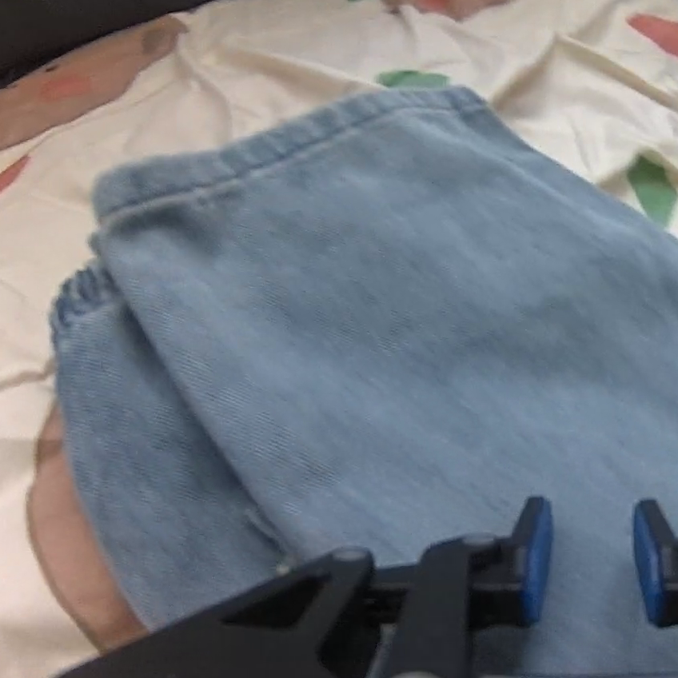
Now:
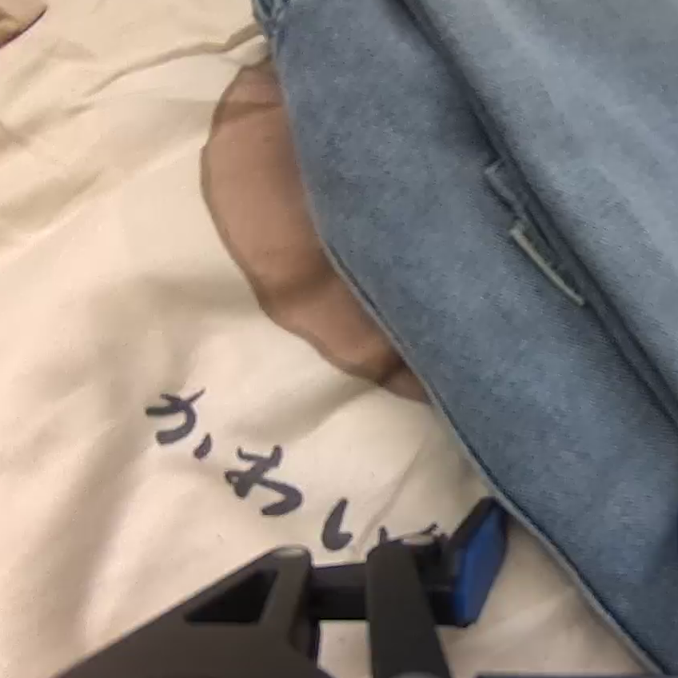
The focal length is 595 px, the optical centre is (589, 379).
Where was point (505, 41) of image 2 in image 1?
[238, 373]
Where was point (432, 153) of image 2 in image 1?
[188, 507]
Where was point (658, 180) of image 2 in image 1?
[423, 485]
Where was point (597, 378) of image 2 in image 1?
out of view
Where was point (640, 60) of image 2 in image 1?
[401, 343]
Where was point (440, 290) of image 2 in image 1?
hidden
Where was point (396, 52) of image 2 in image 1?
[143, 403]
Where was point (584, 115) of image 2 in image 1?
[332, 435]
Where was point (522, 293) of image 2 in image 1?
hidden
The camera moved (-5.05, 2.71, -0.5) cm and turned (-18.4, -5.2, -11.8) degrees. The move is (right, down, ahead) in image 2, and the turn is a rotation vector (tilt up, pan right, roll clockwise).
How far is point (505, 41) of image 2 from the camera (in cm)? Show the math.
In image 1: (238, 373)
Lens distortion: too large to triangulate
Depth ≈ 13.8 cm
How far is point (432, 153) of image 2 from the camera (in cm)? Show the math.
In image 1: (188, 507)
Lens distortion: too large to triangulate
Depth ≈ 13.5 cm
